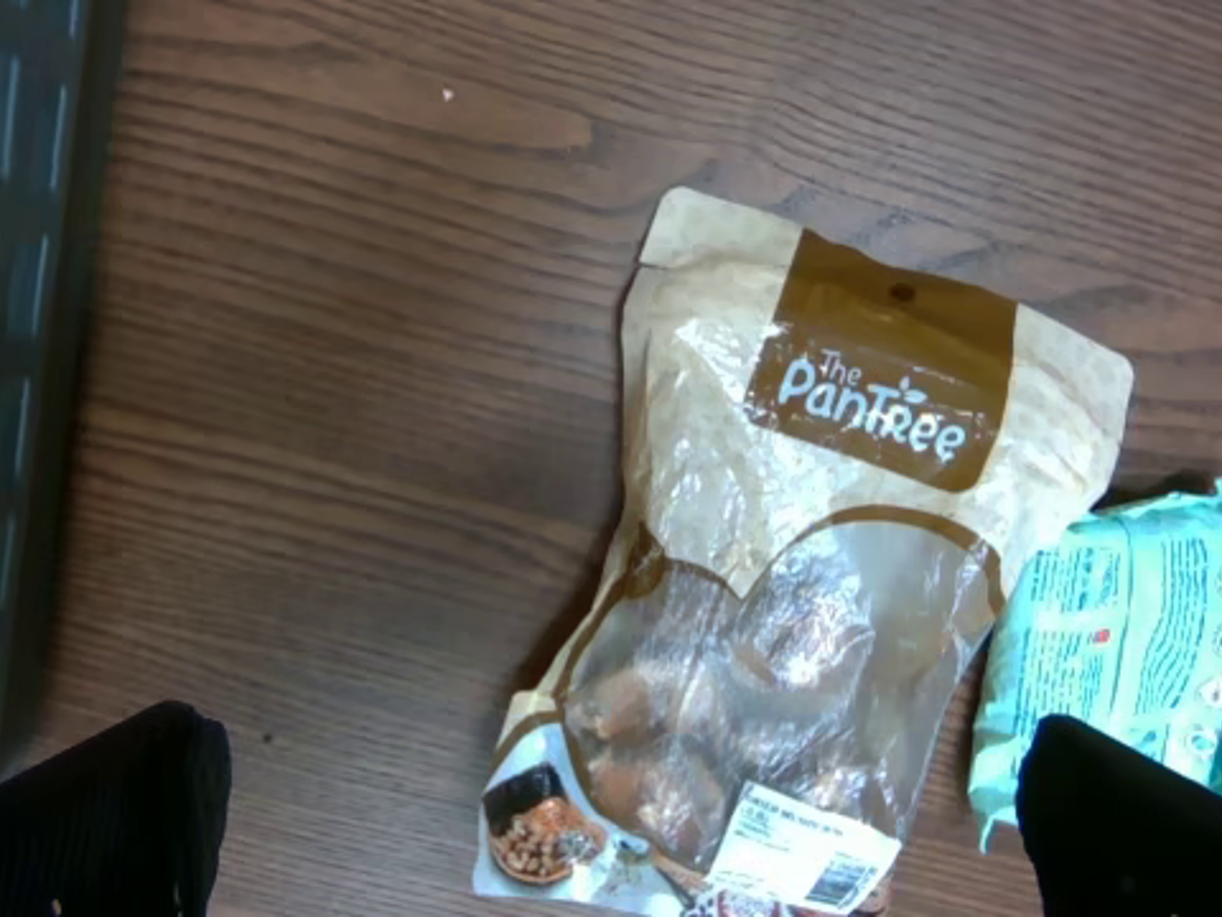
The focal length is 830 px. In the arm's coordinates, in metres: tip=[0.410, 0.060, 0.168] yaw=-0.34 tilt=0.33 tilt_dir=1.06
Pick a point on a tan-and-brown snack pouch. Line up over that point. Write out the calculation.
Tan-and-brown snack pouch: pixel (874, 419)
Where the gripper would land: (578, 494)
Gap right in the picture ≈ 0.081 m
Gap up in the picture ≈ 0.028 m
Picture right, in the arm's axes = (cos(yaw), sin(yaw)) = (cos(-0.34), sin(-0.34)) = (0.943, -0.333)
Picture up, in the arm's axes = (-sin(yaw), cos(yaw)) = (0.333, 0.943)
Move = gap right × picture right + gap up × picture up = 0.081 × (0.943, -0.333) + 0.028 × (0.333, 0.943) = (0.086, -0.001) m
Target = tip + move = (0.410, 0.060) + (0.086, -0.001) = (0.496, 0.059) m
Length of the move = √(0.086² + (-0.001)²) = 0.086 m
Lined up before the move (within 0.02 m)? 0.086 ≥ 0.02, so no
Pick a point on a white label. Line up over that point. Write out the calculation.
White label: pixel (800, 857)
Where the gripper would land: (578, 494)
Gap right in the picture ≈ 0.067 m
Gap up in the picture ≈ -0.105 m
Picture right, in the arm's axes = (cos(yaw), sin(yaw)) = (cos(-0.34), sin(-0.34)) = (0.943, -0.333)
Picture up, in the arm's axes = (-sin(yaw), cos(yaw)) = (0.333, 0.943)
Move = gap right × picture right + gap up × picture up = 0.067 × (0.943, -0.333) + (-0.105) × (0.333, 0.943) = (0.028, -0.121) m
Target = tip + move = (0.410, 0.060) + (0.028, -0.121) = (0.438, -0.061) m
Length of the move = √(0.028² + (-0.121)²) = 0.124 m
Lined up before the move (within 0.02 m)? 0.124 ≥ 0.02, so no
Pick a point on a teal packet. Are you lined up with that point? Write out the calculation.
Teal packet: pixel (1116, 627)
Where the gripper would land: (578, 494)
Gap right in the picture ≈ 0.166 m
Gap up in the picture ≈ -0.037 m
Picture right, in the arm's axes = (cos(yaw), sin(yaw)) = (cos(-0.34), sin(-0.34)) = (0.943, -0.333)
Picture up, in the arm's axes = (-sin(yaw), cos(yaw)) = (0.333, 0.943)
Move = gap right × picture right + gap up × picture up = 0.166 × (0.943, -0.333) + (-0.037) × (0.333, 0.943) = (0.144, -0.090) m
Target = tip + move = (0.410, 0.060) + (0.144, -0.090) = (0.554, -0.030) m
Length of the move = √(0.144² + (-0.090)²) = 0.170 m
Lined up (within 0.02 m)? 0.170 ≥ 0.02, so no
